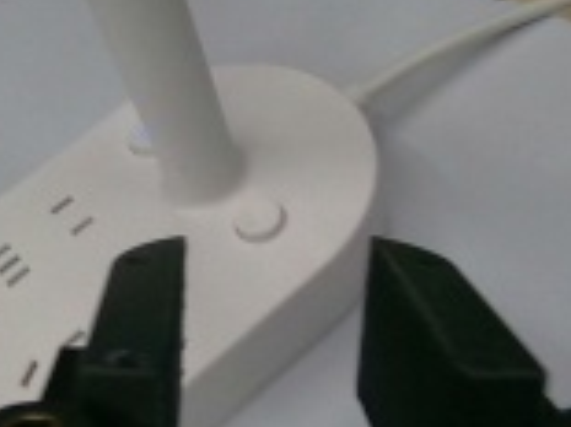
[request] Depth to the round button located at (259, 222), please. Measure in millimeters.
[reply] 225
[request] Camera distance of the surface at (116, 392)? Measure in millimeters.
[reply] 74
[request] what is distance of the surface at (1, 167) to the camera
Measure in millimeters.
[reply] 305
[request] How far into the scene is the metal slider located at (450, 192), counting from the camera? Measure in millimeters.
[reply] Not found
